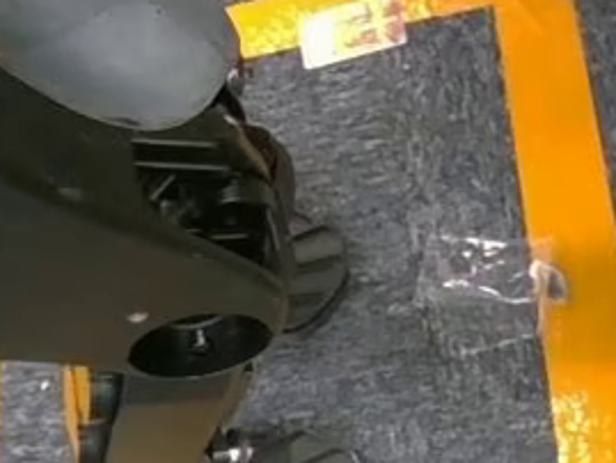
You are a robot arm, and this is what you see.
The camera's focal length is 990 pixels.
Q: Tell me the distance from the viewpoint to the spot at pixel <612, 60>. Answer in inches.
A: 32.5 in.
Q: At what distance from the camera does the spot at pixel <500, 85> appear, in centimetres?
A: 83.9 cm.
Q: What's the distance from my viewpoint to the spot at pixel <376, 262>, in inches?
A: 30.8 in.
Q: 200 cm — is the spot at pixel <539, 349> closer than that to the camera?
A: Yep.
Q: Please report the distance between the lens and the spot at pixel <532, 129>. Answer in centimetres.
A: 81.0 cm.
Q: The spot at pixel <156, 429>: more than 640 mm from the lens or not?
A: Nope.
